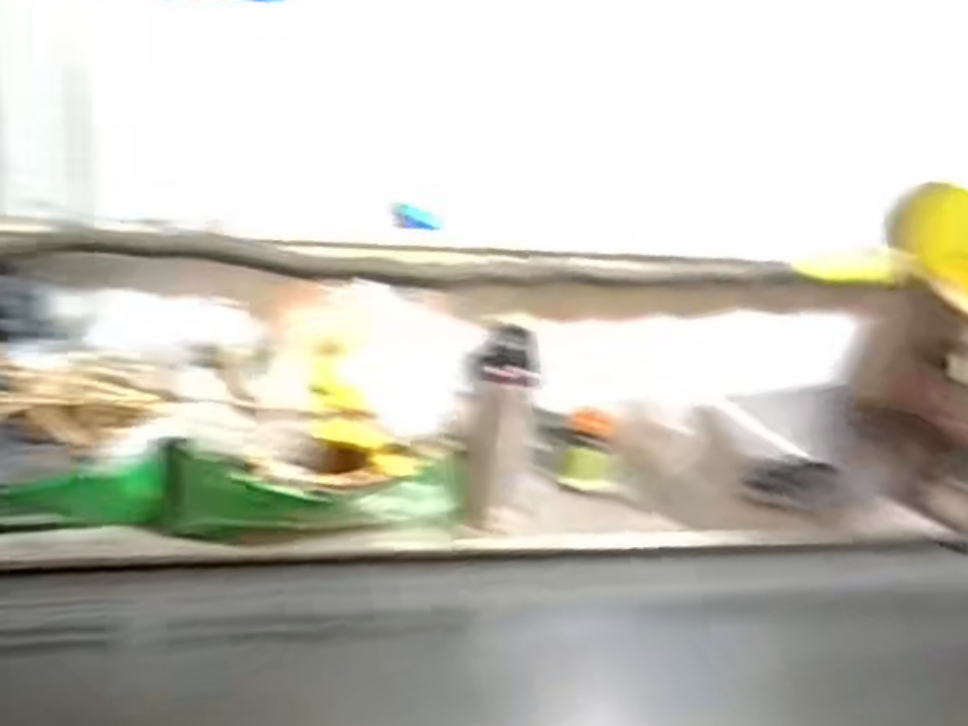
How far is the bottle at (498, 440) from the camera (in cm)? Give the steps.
Endpoints: (507, 324), (492, 530)
True size ≈ 23.8 cm
Size in the image = √((507 - 492)² + (530 - 324)²) = 207 px
Focal length ≈ 1050 px
Depth = focal length · true size / size in the image = 1050 · 23.8 / 207 = 120.7 cm
